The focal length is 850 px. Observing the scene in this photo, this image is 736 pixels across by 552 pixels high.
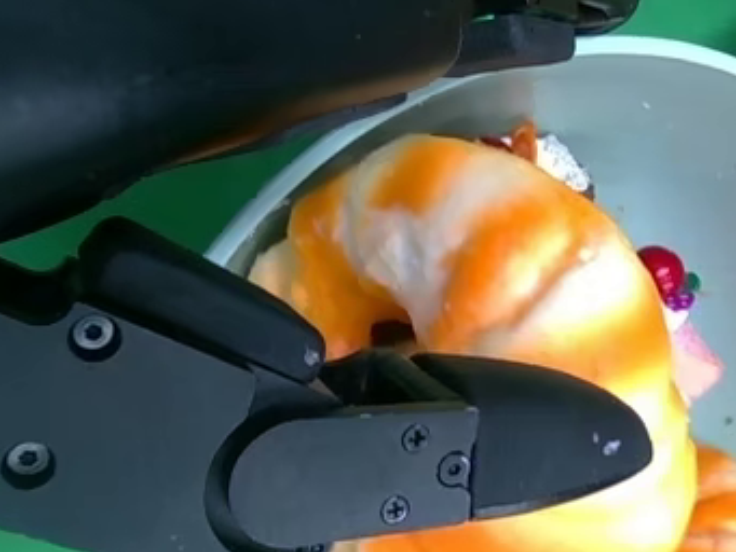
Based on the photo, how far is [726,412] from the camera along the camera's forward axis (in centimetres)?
26.0

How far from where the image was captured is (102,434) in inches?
4.02

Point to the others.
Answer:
[661, 270]

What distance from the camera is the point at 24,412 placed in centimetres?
9.8

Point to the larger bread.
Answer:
(508, 270)

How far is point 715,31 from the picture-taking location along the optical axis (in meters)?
0.284

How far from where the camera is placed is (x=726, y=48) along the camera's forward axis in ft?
0.937

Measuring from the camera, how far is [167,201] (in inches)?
9.40
